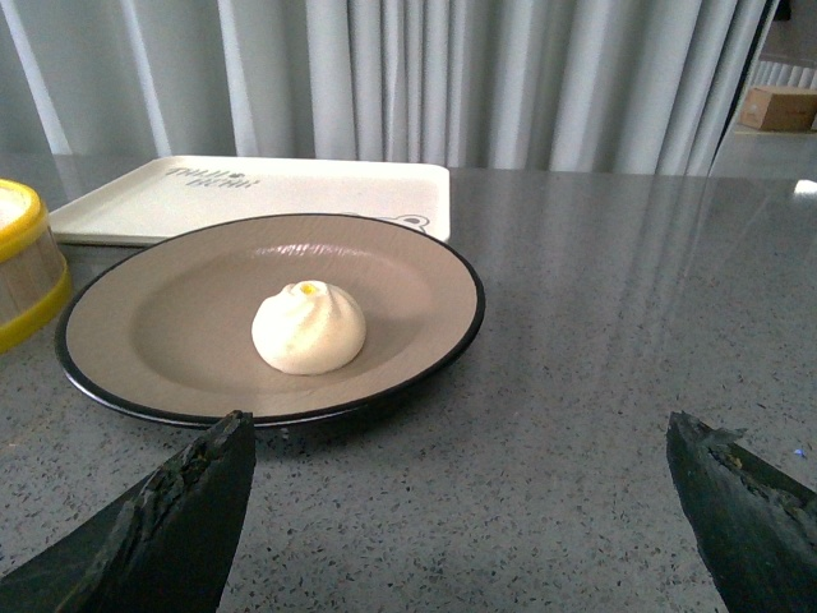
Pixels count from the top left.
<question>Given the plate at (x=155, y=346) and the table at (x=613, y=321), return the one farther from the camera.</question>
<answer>The table, I'd say.</answer>
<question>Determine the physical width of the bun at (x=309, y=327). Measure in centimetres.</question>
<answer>Something like 5.8 centimetres.</answer>
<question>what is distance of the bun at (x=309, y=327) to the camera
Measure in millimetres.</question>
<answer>Close to 246 millimetres.</answer>
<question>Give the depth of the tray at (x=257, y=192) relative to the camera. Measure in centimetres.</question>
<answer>About 59.8 centimetres from the camera.</answer>
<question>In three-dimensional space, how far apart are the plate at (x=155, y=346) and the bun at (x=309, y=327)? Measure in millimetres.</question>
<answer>92 millimetres or so.</answer>
